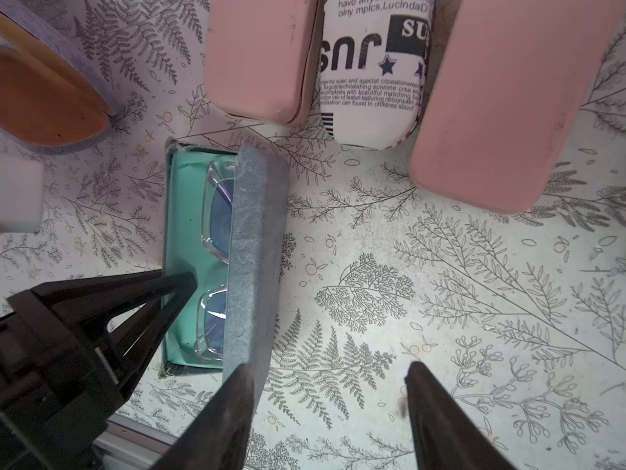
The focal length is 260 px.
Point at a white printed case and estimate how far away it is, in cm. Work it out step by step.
Location: (373, 77)
Endpoints: (319, 67), (425, 76)
Size in pixels = √((425 - 319)² + (76 - 67)²) = 106 px
Actual size ≈ 6.4 cm
Distance = focal length · actual size / size in pixels = 260 · 6.4 / 106 = 15.7 cm
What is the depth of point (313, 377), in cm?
22.4
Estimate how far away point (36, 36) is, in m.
0.18
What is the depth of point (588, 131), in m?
0.16
